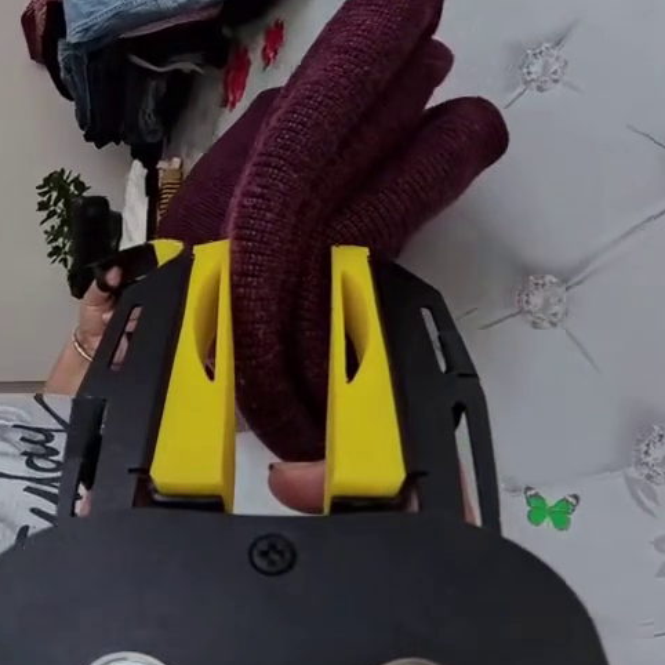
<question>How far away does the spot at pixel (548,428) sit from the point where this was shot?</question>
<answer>255 mm.</answer>
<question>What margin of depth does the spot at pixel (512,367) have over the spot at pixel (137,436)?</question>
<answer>211 mm.</answer>
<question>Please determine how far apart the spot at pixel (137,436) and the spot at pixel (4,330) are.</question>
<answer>2265 mm.</answer>
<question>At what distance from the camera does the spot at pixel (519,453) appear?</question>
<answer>273 mm.</answer>
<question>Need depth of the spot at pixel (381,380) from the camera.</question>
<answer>82 mm.</answer>
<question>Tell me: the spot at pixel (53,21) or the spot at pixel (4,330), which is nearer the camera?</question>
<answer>The spot at pixel (53,21).</answer>
